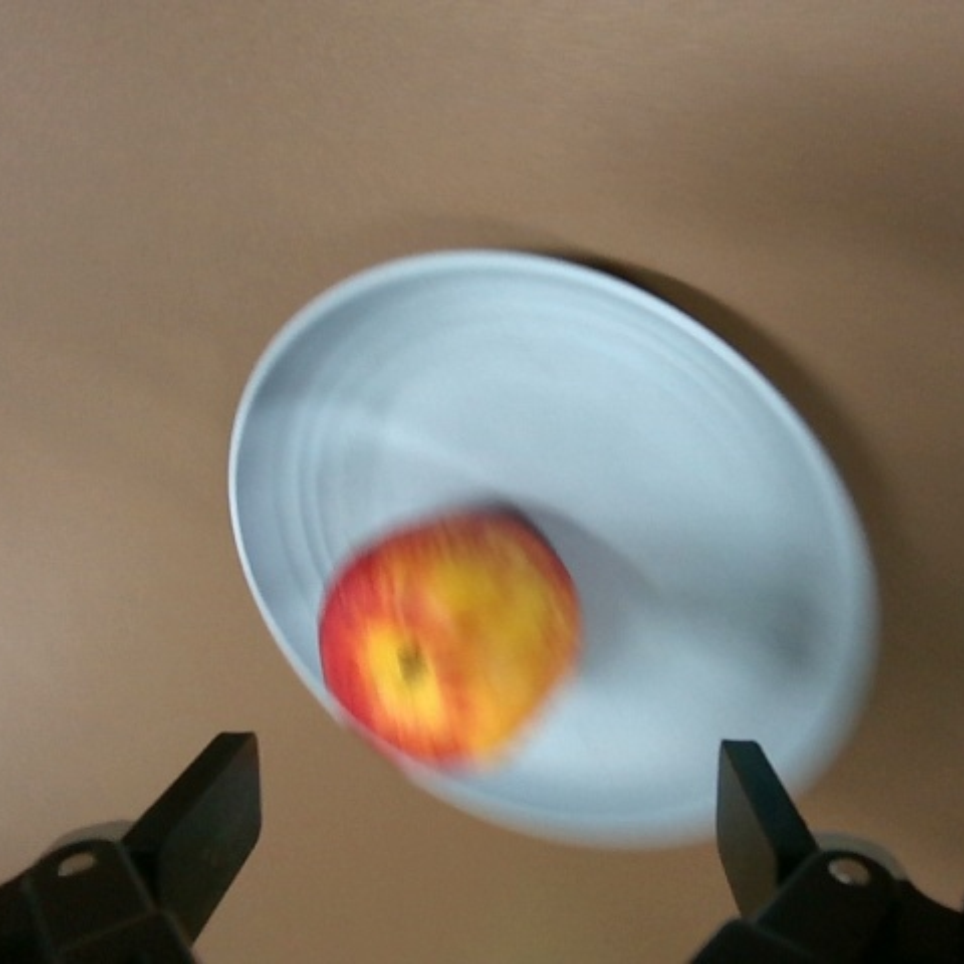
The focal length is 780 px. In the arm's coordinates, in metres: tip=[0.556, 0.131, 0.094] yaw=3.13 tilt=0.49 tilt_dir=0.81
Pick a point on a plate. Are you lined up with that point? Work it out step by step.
Plate: pixel (454, 380)
Going straight down, the gripper lands at: (568, 636)
Offset right in the image ~ -0.048 m
Offset up in the image ~ 0.057 m
Image right, in the arm's axes = (cos(yaw), sin(yaw)) = (cos(3.13), sin(3.13)) = (-1.000, 0.012)
Image up, in the arm's axes = (-sin(yaw), cos(yaw)) = (-0.012, -1.000)
Move = offset right * image right + offset up * image up = -0.048 * (-1.000, 0.012) + 0.057 * (-0.012, -1.000) = (0.047, -0.058) m
Goal = tip + move = (0.556, 0.131) + (0.047, -0.058) = (0.603, 0.073) m
Length of the move = sqrt(0.047**2 + (-0.058)**2) = 0.075 m
Lined up (within 0.02 m)? 0.075 >= 0.02, so no
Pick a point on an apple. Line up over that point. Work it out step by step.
Apple: pixel (448, 623)
Going straight down, the gripper lands at: (568, 636)
Offset right in the image ~ -0.027 m
Offset up in the image ~ 0.011 m
Image right, in the arm's axes = (cos(yaw), sin(yaw)) = (cos(3.13), sin(3.13)) = (-1.000, 0.012)
Image up, in the arm's axes = (-sin(yaw), cos(yaw)) = (-0.012, -1.000)
Move = offset right * image right + offset up * image up = -0.027 * (-1.000, 0.012) + 0.011 * (-0.012, -1.000) = (0.027, -0.011) m
Goal = tip + move = (0.556, 0.131) + (0.027, -0.011) = (0.583, 0.120) m
Length of the move = sqrt(0.027**2 + (-0.011)**2) = 0.029 m
Already lined up (within 0.02 m)? 0.029 >= 0.02, so no
